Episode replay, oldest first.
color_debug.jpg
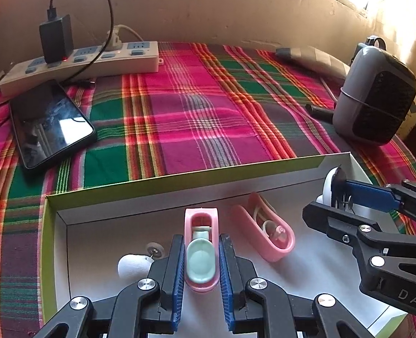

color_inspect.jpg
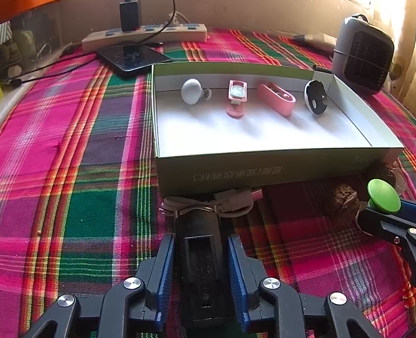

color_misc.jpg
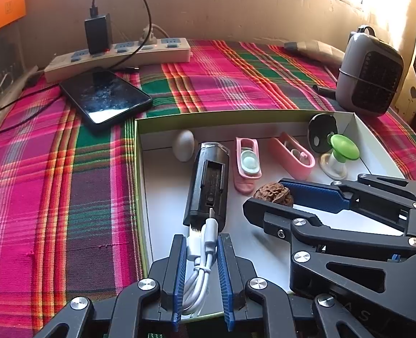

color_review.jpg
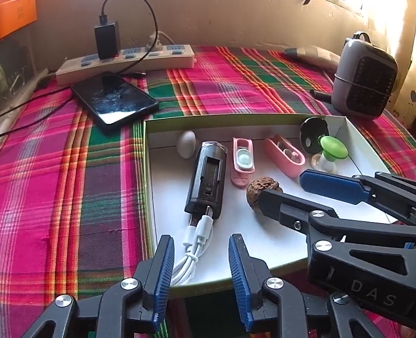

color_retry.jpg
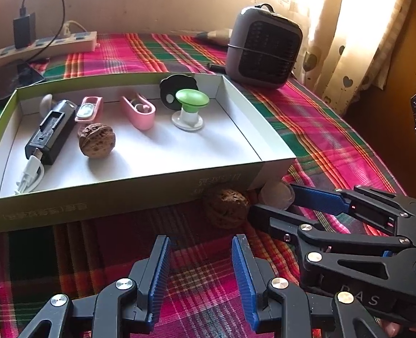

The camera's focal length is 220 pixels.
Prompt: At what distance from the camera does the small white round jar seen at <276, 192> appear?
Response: Around 17.3 centimeters.

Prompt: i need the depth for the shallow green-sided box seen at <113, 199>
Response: Around 12.3 centimeters.

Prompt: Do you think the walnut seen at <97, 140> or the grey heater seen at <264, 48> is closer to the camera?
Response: The walnut.

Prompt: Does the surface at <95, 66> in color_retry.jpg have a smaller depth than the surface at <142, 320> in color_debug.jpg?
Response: Nope.

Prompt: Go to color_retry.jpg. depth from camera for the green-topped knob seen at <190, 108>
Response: Around 20.9 centimeters.

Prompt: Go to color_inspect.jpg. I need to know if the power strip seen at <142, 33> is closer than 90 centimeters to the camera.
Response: Yep.

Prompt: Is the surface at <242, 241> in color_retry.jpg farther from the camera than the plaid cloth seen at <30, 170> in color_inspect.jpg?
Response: Nope.

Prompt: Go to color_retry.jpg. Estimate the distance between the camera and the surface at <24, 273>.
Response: Around 9.0 centimeters.

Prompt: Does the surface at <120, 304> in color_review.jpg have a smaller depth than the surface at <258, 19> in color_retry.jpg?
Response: Yep.

